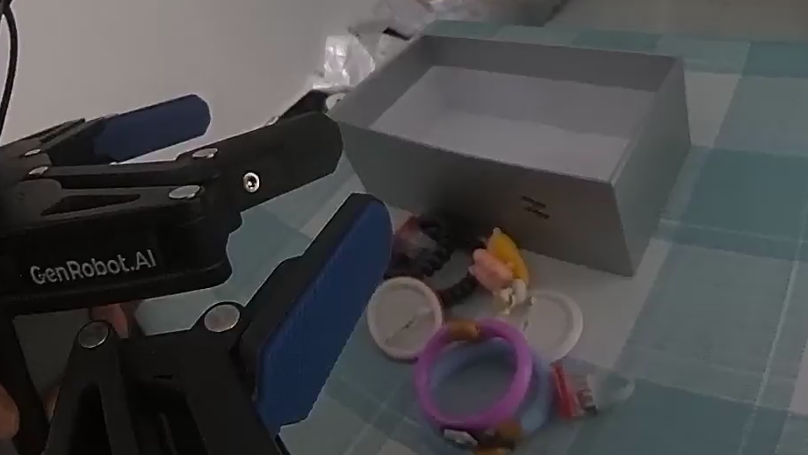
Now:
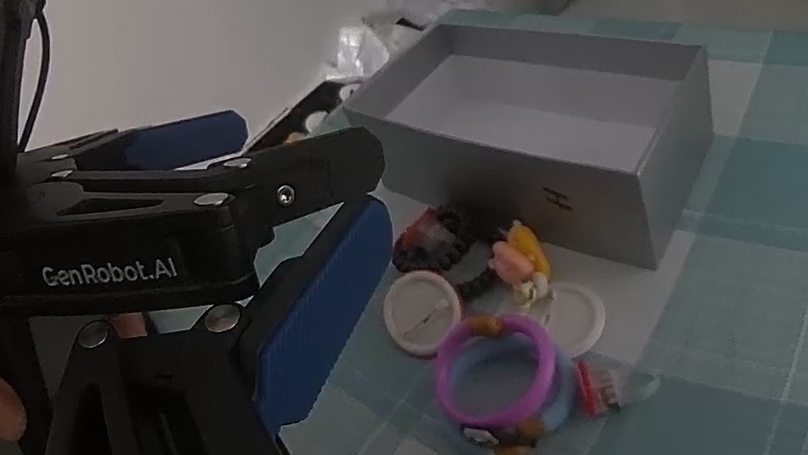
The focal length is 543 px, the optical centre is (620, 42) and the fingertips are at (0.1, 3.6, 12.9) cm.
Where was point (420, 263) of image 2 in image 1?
[403, 270]
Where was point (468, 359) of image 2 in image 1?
[448, 364]
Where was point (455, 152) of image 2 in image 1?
[437, 161]
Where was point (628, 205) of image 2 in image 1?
[603, 213]
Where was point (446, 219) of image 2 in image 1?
[429, 227]
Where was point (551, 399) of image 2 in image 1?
[529, 402]
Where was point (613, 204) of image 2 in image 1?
[589, 212]
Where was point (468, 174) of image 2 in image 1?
[450, 183]
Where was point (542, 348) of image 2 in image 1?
[520, 352]
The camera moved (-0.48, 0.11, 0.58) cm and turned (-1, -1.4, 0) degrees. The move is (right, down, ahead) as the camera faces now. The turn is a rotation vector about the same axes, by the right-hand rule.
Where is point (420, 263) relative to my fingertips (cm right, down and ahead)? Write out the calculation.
In image 1: (403, 270)
Lens distortion: too large to triangulate
Depth ≈ 23.2 cm
Right of the camera ≈ -9.6 cm
Down from the camera ≈ 10.6 cm
Offset = (right, down, depth) − fingertips = (-9.6, 10.6, 23.2) − (0.1, 3.6, 12.9) = (-9.7, 7.0, 10.3) cm
Between the fingers? no
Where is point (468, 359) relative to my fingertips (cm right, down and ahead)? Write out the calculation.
In image 1: (448, 364)
Lens distortion: too large to triangulate
Depth ≈ 19.0 cm
Right of the camera ≈ -6.3 cm
Down from the camera ≈ 13.1 cm
Offset = (right, down, depth) − fingertips = (-6.3, 13.1, 19.0) − (0.1, 3.6, 12.9) = (-6.4, 9.5, 6.1) cm
Between the fingers? no
